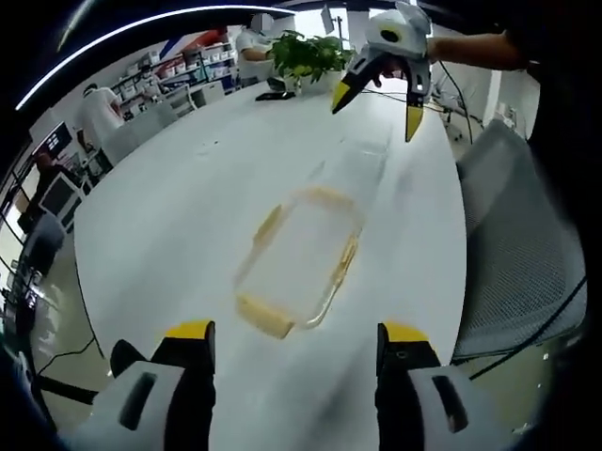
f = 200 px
container position in the image: (x=299, y=256)
